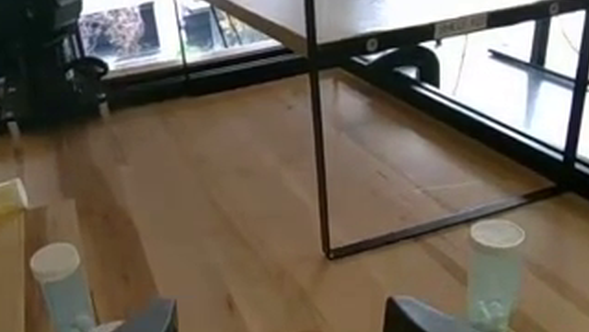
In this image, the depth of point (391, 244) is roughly 42.3 centimeters.
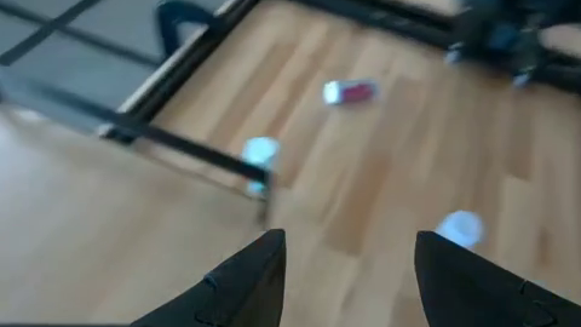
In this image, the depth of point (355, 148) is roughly 46.5 centimeters.
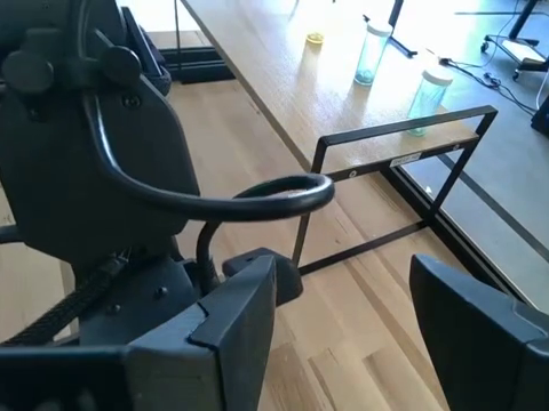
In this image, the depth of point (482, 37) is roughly 341.8 centimeters.
